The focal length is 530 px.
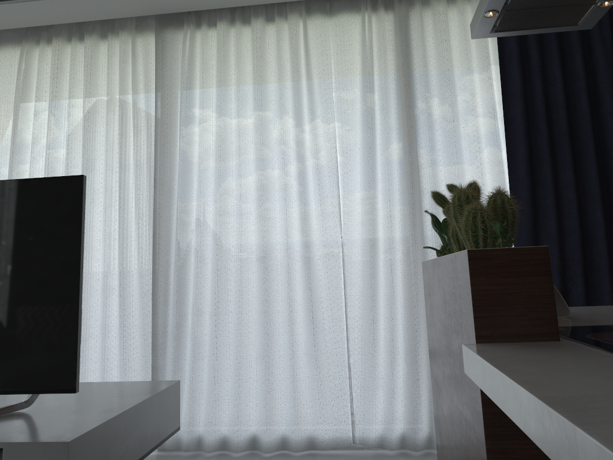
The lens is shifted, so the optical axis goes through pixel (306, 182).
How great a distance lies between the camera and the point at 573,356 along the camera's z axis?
93cm

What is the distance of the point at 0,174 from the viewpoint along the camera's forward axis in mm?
3319

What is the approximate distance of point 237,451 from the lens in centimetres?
282

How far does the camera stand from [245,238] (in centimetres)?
304

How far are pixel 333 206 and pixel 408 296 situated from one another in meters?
0.64

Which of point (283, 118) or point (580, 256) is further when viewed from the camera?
point (283, 118)

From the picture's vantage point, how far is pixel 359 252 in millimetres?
2990

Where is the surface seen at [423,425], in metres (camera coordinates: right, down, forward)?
(0.61, 1.27, 2.76)

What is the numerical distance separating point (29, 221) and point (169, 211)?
1.37 metres

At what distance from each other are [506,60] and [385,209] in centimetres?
109

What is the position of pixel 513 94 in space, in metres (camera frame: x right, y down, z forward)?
(1.15, -0.49, 2.94)

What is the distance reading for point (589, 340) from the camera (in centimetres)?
110

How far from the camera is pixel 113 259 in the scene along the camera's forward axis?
3.16 m

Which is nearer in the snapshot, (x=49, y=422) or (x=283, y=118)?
(x=49, y=422)

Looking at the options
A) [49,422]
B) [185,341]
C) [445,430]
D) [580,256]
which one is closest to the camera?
[49,422]

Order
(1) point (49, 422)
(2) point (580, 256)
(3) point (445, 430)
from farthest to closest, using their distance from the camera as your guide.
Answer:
(2) point (580, 256) → (3) point (445, 430) → (1) point (49, 422)

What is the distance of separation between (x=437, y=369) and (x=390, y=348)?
97 cm

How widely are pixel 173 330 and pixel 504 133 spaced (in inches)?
85.1

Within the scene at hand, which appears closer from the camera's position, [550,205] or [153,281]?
[550,205]

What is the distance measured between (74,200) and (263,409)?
1.68 meters

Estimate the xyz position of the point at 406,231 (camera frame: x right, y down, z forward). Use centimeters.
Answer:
(56, 27, 294)

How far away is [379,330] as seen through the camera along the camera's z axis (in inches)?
113

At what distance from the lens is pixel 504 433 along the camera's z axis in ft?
3.66
